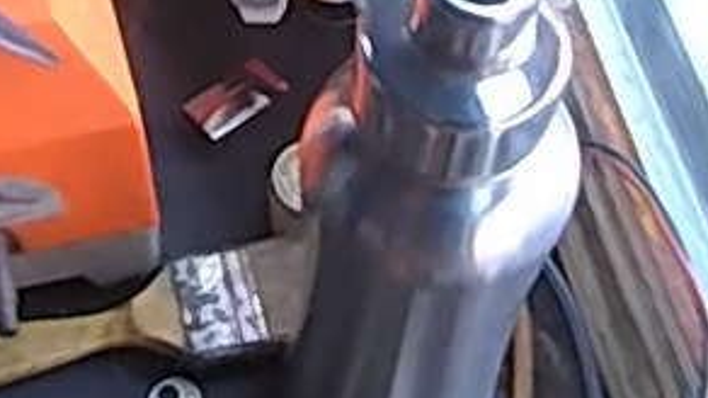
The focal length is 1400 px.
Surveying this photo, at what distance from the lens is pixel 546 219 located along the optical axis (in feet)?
1.348

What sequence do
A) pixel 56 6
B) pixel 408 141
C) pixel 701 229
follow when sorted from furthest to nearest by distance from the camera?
pixel 701 229
pixel 56 6
pixel 408 141

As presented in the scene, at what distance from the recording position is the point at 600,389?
1.890 feet

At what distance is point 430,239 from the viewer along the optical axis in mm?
406

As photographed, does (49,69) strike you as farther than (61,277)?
No

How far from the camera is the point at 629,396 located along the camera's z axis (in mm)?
567

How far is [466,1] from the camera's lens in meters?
0.345

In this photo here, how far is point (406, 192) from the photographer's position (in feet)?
1.320

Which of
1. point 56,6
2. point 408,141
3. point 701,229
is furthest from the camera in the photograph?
point 701,229

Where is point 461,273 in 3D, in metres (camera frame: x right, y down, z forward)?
(0.031, 0.021, 0.409)

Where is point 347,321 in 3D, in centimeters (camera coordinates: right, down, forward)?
(-0.2, 4.4, 50.4)

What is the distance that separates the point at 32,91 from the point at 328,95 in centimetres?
11.4

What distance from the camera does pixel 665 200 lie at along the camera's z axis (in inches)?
22.31

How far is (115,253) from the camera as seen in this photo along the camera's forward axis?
0.569 metres

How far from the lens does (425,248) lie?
0.409 meters

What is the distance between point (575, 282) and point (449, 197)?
21.7cm

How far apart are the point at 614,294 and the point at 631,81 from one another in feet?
0.294

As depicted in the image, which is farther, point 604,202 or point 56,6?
point 604,202

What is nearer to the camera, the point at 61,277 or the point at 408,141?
the point at 408,141

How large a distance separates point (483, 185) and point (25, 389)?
0.254 m

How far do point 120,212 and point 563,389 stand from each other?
198mm

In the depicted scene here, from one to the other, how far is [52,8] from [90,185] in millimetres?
78

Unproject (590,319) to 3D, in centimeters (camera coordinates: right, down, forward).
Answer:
(9.8, 5.0, 59.0)
